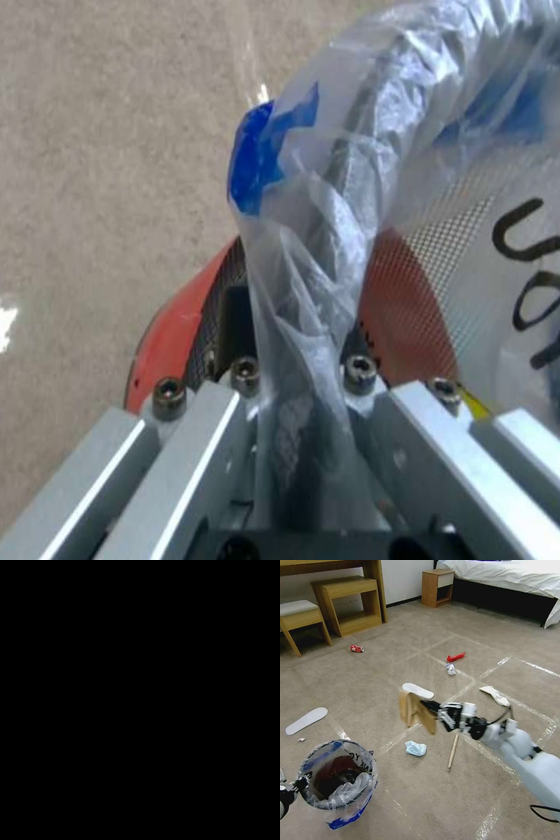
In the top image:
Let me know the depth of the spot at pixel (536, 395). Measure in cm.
around 20.2 centimetres
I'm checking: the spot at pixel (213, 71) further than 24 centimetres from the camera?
yes
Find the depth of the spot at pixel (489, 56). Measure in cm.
around 11.6 centimetres
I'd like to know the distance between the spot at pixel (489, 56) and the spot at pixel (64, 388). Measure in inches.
around 14.4 inches
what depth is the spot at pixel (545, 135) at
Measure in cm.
around 14.9 centimetres
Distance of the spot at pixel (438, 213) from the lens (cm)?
around 17.6 centimetres
